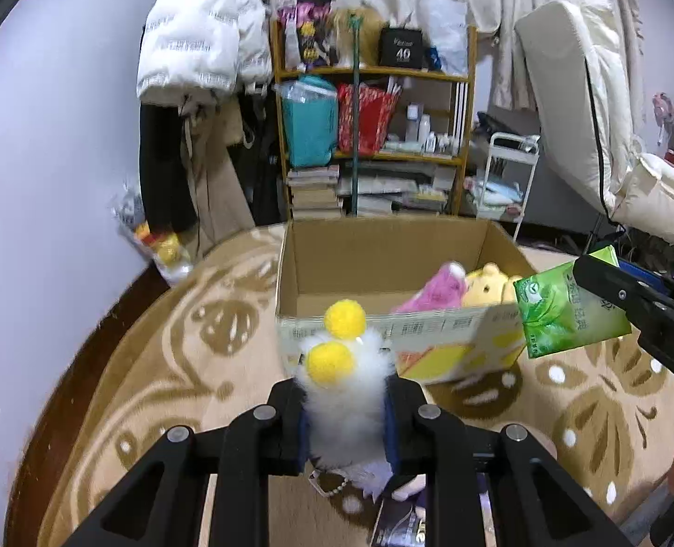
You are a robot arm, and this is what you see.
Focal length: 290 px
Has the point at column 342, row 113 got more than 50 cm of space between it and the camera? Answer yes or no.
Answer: yes
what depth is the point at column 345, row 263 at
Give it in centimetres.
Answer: 34 cm
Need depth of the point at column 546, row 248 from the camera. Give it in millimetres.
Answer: 1122 mm
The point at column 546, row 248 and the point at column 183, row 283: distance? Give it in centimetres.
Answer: 144 cm
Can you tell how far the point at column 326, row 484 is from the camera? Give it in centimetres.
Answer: 20 cm
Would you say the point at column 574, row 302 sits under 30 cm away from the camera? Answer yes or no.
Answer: yes
